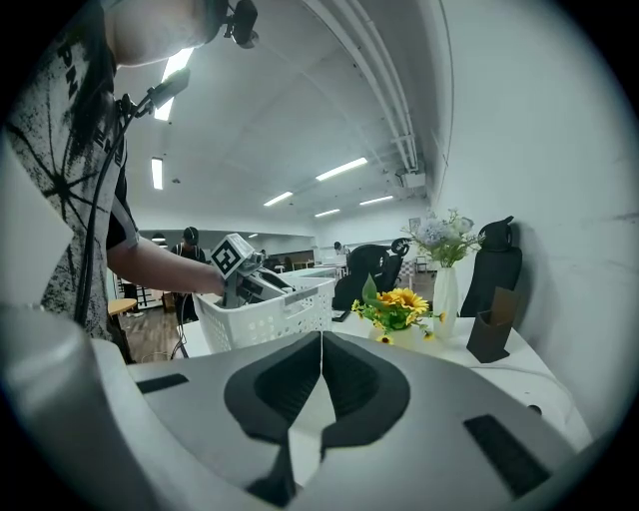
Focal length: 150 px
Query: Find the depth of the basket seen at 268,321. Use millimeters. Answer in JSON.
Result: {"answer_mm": 201}
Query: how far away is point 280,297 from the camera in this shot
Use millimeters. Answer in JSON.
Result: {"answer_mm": 215}
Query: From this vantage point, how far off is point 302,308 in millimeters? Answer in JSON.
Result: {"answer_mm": 269}
